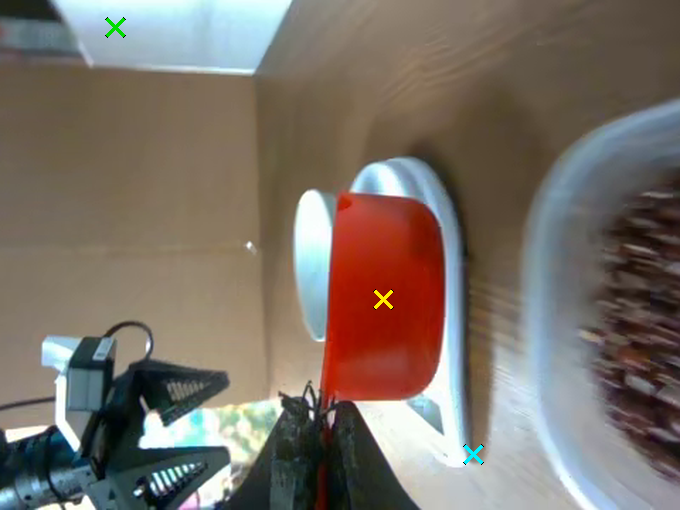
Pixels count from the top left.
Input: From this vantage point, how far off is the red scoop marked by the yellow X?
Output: It's 10.9cm away.
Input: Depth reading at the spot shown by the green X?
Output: Around 77.6cm.
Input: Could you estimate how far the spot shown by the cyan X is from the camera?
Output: About 32.4cm.
